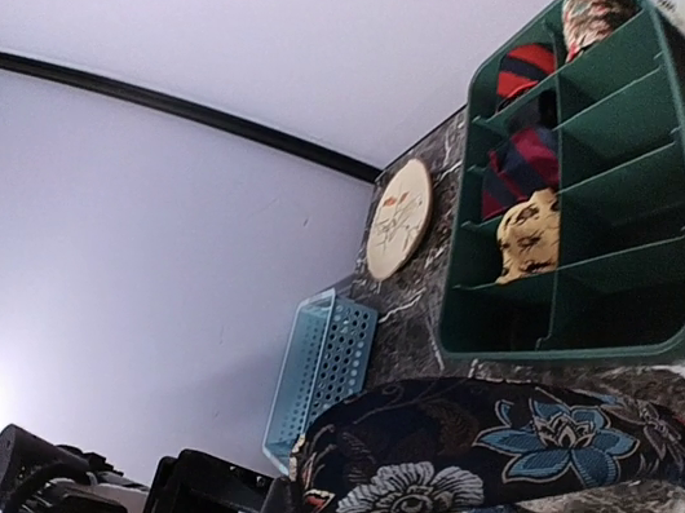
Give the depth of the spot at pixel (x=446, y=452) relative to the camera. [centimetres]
9.6
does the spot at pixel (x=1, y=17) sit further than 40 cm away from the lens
Yep.
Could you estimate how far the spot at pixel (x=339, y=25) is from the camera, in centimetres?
57.1
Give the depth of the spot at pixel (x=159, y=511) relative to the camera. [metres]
0.187
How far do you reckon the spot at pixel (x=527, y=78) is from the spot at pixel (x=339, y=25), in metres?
0.315
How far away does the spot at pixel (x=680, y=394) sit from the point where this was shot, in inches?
8.5
